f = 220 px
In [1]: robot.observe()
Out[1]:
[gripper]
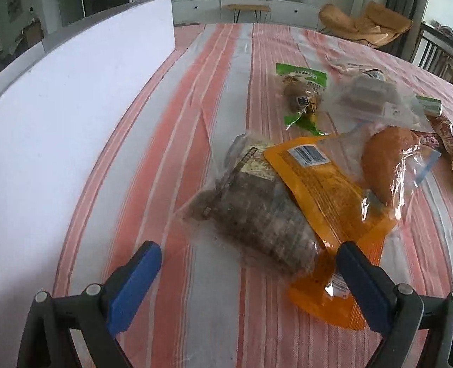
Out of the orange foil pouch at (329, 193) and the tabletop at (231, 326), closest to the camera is the tabletop.
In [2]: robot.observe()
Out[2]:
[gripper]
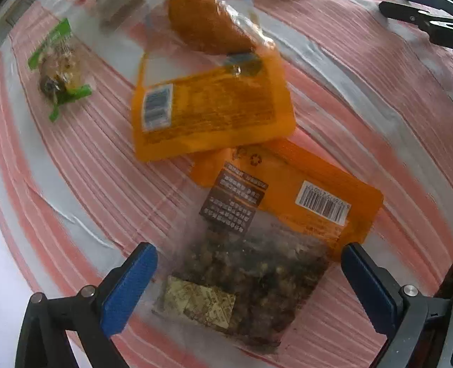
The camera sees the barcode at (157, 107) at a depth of 13.2 cm.
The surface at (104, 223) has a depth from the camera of 13.6 cm.
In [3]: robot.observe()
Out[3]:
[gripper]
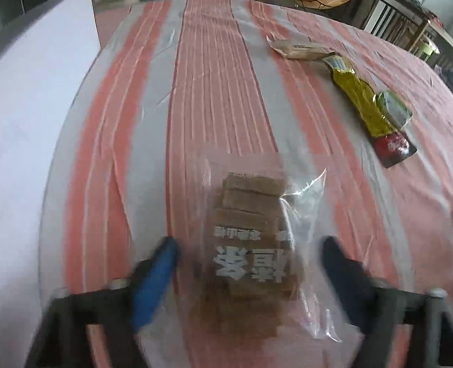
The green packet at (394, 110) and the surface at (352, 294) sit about 24.6 cm from each other.
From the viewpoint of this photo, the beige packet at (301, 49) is 21.9 cm away.
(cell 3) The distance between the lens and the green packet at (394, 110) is 19.8 cm.
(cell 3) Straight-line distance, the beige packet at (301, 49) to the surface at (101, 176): 25.4 cm.
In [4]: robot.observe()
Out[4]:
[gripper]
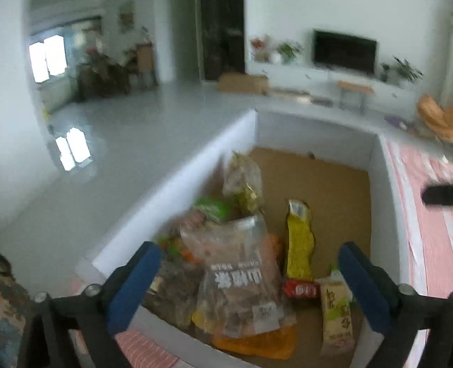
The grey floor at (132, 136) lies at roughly 201.8 cm from the camera.
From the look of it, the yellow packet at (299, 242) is 25.4 cm from the camera.
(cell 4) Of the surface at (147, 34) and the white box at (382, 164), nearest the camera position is the white box at (382, 164).
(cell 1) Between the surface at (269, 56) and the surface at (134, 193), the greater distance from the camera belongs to the surface at (269, 56).
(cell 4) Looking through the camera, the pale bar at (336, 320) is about 16.9 cm away.
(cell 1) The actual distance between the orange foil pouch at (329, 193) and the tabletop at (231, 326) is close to 9.9 cm.
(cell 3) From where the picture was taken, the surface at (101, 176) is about 14.1 cm away.
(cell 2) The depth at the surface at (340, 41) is 13.0 cm.
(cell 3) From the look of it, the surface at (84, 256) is 11.7 cm from the camera.
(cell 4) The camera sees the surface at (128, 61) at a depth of 319.5 cm.
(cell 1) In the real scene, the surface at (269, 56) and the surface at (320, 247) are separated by 29.5 cm, point to point.
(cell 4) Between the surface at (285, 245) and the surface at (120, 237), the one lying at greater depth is the surface at (285, 245).
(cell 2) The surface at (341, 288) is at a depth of 12.3 cm.
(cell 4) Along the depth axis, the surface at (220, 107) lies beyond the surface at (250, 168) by 207.4 cm.
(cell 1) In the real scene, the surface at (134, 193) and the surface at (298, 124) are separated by 15.1 cm, point to point.
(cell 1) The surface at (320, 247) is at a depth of 10.8 cm.
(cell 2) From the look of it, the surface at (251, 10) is 13.5 cm from the camera.
